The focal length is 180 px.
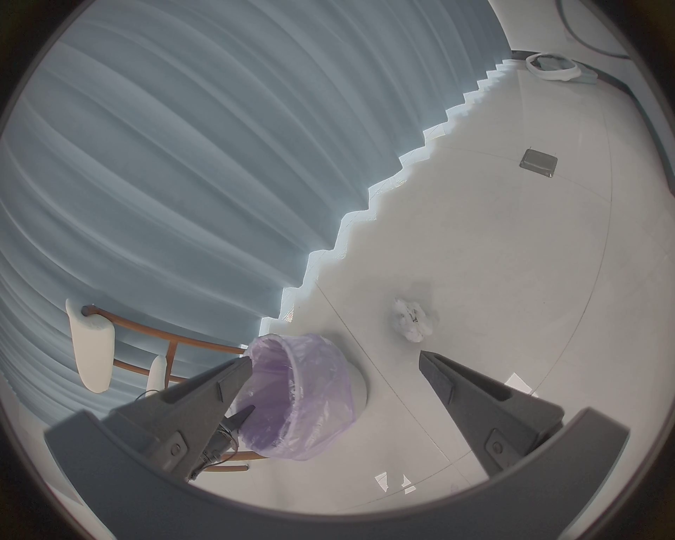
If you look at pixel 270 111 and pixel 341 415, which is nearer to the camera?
pixel 341 415

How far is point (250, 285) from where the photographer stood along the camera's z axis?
674mm

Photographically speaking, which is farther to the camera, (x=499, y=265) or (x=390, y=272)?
(x=390, y=272)

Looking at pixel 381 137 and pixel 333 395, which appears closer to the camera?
pixel 333 395

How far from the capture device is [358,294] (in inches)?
23.09

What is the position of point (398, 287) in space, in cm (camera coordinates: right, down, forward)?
(18.0, 4.8, 50.8)

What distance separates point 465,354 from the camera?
32.7cm

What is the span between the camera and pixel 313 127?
0.462m

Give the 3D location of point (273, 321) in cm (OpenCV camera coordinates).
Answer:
(-29.3, 23.7, 81.1)

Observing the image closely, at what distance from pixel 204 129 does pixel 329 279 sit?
0.626m

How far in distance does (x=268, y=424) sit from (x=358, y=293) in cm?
44.1

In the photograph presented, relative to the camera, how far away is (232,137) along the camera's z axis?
0.386 m

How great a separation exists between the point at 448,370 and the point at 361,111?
709mm

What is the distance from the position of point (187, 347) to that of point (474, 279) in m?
1.065

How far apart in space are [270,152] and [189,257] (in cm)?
43.5

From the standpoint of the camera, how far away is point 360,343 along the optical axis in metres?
0.503

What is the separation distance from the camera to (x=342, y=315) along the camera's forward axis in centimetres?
58.8

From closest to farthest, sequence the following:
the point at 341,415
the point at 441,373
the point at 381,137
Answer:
the point at 441,373
the point at 341,415
the point at 381,137

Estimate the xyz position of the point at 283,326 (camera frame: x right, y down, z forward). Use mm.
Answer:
(-230, 241, 754)

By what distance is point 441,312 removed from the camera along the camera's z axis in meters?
0.404

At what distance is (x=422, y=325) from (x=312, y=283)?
485 mm

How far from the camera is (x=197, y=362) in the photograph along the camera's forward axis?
64.4 cm

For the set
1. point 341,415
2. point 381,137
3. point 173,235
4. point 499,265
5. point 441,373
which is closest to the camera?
point 441,373
